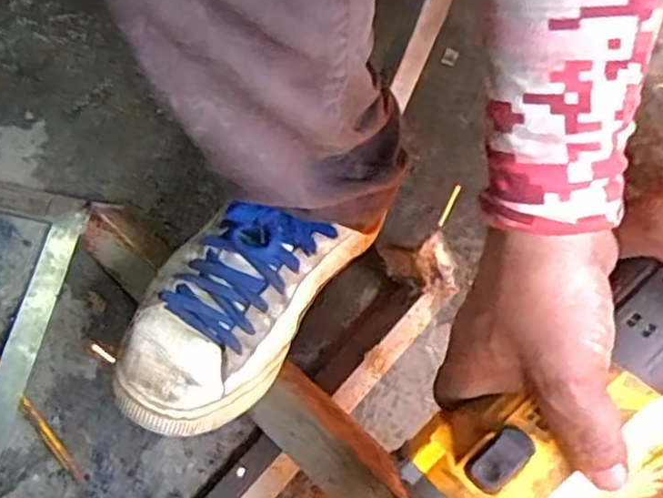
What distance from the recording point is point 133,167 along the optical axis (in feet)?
2.006

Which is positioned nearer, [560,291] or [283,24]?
[283,24]

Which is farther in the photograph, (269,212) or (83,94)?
(83,94)

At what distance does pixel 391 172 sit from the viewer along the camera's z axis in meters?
0.448

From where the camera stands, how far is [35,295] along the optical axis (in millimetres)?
531

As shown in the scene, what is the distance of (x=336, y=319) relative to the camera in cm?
55.7

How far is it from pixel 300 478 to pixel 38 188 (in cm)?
34.0

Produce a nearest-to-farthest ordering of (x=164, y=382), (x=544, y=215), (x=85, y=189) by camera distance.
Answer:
(x=544, y=215) → (x=164, y=382) → (x=85, y=189)

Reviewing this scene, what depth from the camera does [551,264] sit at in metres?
0.318

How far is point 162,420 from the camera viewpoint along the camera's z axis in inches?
15.48

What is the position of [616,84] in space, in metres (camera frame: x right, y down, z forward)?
(0.105, -0.063, 0.304)

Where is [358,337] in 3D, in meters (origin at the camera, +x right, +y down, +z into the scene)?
(0.017, 0.068, 0.542)

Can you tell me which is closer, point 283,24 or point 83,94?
point 283,24

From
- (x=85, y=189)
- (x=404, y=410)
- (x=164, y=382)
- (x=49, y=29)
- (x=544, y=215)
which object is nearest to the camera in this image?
(x=544, y=215)

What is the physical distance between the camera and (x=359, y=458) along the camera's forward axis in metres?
0.452

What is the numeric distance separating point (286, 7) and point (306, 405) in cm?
28.5

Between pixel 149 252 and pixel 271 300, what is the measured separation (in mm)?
151

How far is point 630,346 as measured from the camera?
355 mm

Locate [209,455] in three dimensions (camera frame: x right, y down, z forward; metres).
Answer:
(-0.089, 0.151, 0.489)

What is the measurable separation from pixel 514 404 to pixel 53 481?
318mm

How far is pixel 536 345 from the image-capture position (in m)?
0.331

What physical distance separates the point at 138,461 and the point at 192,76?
303 mm

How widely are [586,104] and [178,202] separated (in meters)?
0.372
